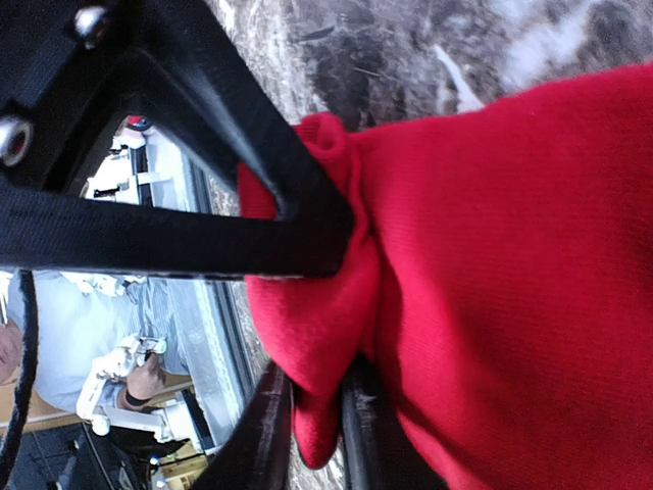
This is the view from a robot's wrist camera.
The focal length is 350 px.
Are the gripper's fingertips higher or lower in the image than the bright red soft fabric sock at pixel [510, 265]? Lower.
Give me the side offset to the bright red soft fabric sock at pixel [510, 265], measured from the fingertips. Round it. Right by 3 cm.
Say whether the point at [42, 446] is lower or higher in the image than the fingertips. Lower.
